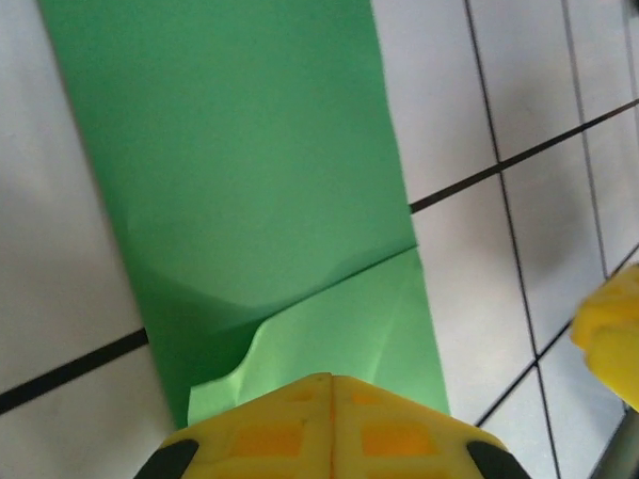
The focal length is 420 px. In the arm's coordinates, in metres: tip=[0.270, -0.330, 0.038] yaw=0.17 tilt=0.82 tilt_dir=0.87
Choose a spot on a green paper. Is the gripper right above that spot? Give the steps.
Green paper: pixel (364, 328)
Spot straight below the gripper: (261, 368)
Gap right in the picture ≈ 0.039 m
Gap up in the picture ≈ 0.007 m
Picture right, in the arm's axes = (cos(yaw), sin(yaw)) = (cos(0.17), sin(0.17)) = (0.986, 0.169)
Picture up, in the arm's axes = (-sin(yaw), cos(yaw)) = (-0.169, 0.986)
Move = gap right × picture right + gap up × picture up = 0.039 × (0.986, 0.169) + 0.007 × (-0.169, 0.986) = (0.037, 0.013) m
New position = tip + move = (0.270, -0.330) + (0.037, 0.013) = (0.307, -0.317) m
Length of the move = √(0.037² + 0.013²) = 0.039 m
Lined up (within 0.02 m)? 0.039 ≥ 0.02, so no
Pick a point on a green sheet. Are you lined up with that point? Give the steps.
Green sheet: pixel (229, 101)
Spot straight below the gripper: (261, 368)
Gap right in the picture ≈ -0.011 m
Gap up in the picture ≈ 0.072 m
Picture right, in the arm's axes = (cos(yaw), sin(yaw)) = (cos(0.17), sin(0.17)) = (0.986, 0.169)
Picture up, in the arm's axes = (-sin(yaw), cos(yaw)) = (-0.169, 0.986)
Move = gap right × picture right + gap up × picture up = -0.011 × (0.986, 0.169) + 0.072 × (-0.169, 0.986) = (-0.023, 0.069) m
New position = tip + move = (0.270, -0.330) + (-0.023, 0.069) = (0.247, -0.261) m
Length of the move = √((-0.023)² + 0.069²) = 0.073 m
Lined up (within 0.02 m)? 0.073 ≥ 0.02, so no
